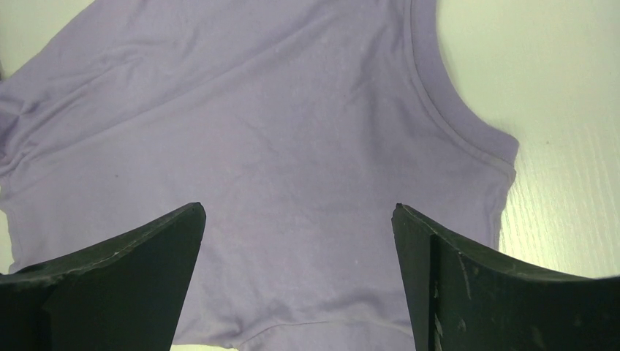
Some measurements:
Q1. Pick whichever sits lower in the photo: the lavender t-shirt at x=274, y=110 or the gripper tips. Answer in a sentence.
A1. The gripper tips are lower in the photo.

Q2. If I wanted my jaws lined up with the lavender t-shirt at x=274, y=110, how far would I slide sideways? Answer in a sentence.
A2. The side-to-side move that centers the gripper on the lavender t-shirt at x=274, y=110 is 1.0 inches left.

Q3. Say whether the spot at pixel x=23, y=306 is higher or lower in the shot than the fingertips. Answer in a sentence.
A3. The spot at pixel x=23, y=306 is lower in the shot.

